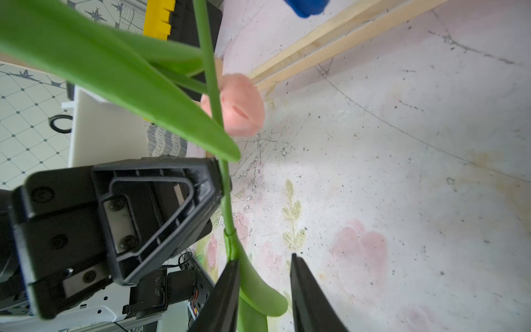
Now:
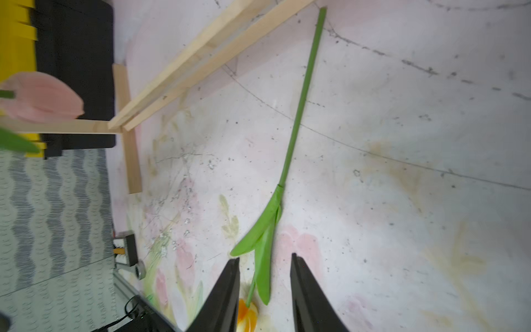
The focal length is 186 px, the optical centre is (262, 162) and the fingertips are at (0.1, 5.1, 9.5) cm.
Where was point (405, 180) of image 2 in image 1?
[516, 198]
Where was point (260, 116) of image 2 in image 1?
[346, 114]
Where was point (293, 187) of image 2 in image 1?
[368, 184]
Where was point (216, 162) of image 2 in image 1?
[289, 150]
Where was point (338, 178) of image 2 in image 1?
[425, 182]
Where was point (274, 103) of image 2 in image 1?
[364, 103]
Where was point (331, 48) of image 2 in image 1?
[444, 54]
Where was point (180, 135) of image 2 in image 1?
[260, 122]
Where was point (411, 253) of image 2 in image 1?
[510, 279]
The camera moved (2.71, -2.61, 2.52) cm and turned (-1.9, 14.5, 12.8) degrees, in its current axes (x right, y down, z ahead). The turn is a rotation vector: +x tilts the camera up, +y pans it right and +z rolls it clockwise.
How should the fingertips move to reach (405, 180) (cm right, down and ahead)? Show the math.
Same point in image 1: (516, 198)
Lens distortion: small
Without the rotation = (516, 198) rotated by (1.9, -14.5, -12.8) degrees = (415, 145)
Shift in y = 145 - 180 = -35 px
Pixels from centre = 145 - 162 = -17 px
Depth = (focal length * move down - pixels from centre * move ahead) / shift = (186 * (-2.61) - (-17) * 2.52) / (-35) = (-485.46 - (-42.84)) / (-35) = -442.62 / (-35) = 12.6 cm
Right of the camera = (x - centre x) * depth / focal length = (405 - 262) * 12.6 / 186 = 9.7 cm
Down from the camera = (y - centre y) * depth / focal length = (180 - 162) * 12.6 / 186 = 1.2 cm
Offset = (right, down, depth) - fingertips = (9.7, 1.2, 12.6) - (0.1, 5.1, 9.5) = (9.6, -3.9, 3.1) cm
Would closing now pinch that exact spot? no
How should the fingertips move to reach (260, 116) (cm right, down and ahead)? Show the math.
Same point in image 1: (346, 114)
Lens distortion: small
Without the rotation = (346, 114) rotated by (1.9, -14.5, -12.8) degrees = (283, 100)
Shift in x = 283 - 260 = 23 px
Pixels from centre = 283 - 262 = 21 px
Depth = (focal length * move right - pixels from centre * move ahead) / shift = (186 * 2.71 - 21 * 2.52) / 23 = (504.06 - 52.92) / 23 = 451.14 / 23 = 19.6 cm
Right of the camera ≈ -0.3 cm
Down from the camera ≈ -4.5 cm
Offset = (right, down, depth) - fingertips = (-0.3, -4.5, 19.6) - (0.1, 5.1, 9.5) = (-0.4, -9.6, 10.1) cm
Would closing now pinch that exact spot? no
